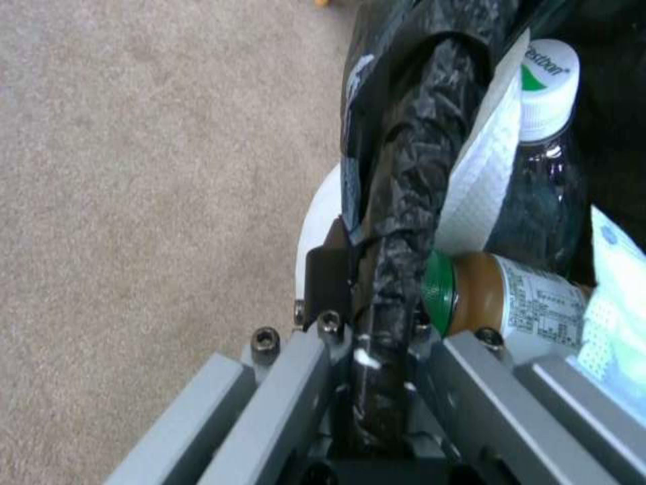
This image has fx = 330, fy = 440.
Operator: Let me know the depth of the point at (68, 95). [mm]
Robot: Roughly 479 mm.
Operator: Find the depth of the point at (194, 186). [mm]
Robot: The depth is 519 mm.
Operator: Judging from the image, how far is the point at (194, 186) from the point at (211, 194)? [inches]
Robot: That's roughly 1.1 in.
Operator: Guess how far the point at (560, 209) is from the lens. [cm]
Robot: 15.4 cm.
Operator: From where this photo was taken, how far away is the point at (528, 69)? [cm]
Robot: The point at (528, 69) sits about 13.4 cm away.
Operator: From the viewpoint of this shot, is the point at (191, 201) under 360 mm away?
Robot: no
